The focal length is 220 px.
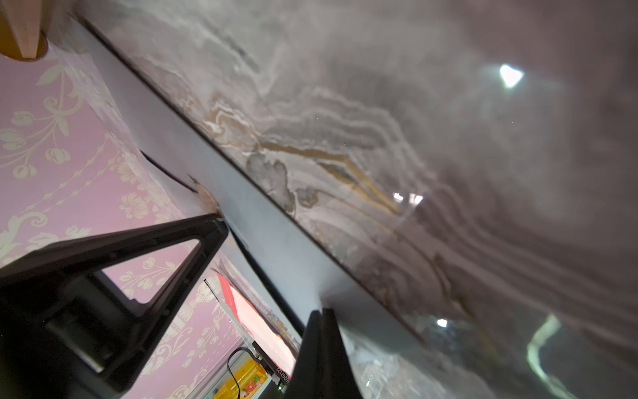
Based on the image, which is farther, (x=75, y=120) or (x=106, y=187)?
(x=106, y=187)

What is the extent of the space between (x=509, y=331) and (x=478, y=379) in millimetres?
22

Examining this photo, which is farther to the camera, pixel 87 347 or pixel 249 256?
pixel 249 256

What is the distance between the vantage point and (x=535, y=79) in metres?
0.023

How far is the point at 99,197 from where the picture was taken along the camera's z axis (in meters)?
0.386

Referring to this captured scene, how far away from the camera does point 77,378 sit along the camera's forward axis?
88 mm

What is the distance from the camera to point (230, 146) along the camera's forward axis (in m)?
0.079

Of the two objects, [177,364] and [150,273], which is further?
[177,364]

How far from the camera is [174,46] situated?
69 mm

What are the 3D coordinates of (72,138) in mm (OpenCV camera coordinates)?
(-380, -82, 344)

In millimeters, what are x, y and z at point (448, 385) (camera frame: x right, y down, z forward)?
(37, 51, 64)

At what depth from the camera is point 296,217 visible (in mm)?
72

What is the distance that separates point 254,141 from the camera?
67mm

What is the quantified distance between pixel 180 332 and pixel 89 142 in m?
0.458

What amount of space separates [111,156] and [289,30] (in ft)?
1.614

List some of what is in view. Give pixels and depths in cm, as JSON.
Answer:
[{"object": "envelope", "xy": [276, 249], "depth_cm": 10.1}]

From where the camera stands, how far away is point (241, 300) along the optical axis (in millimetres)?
261

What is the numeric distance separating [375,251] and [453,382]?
0.043 meters
